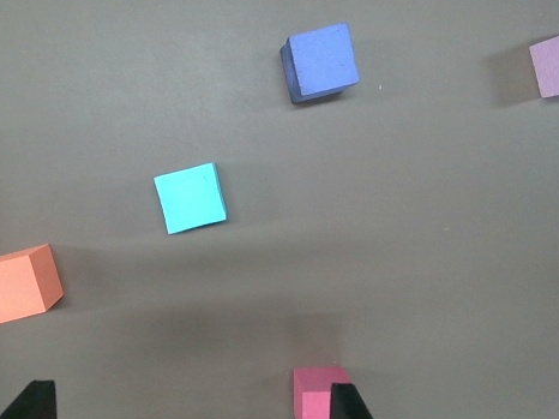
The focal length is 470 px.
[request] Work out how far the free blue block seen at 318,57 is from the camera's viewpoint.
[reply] 45cm
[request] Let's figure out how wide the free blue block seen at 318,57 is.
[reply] 7cm
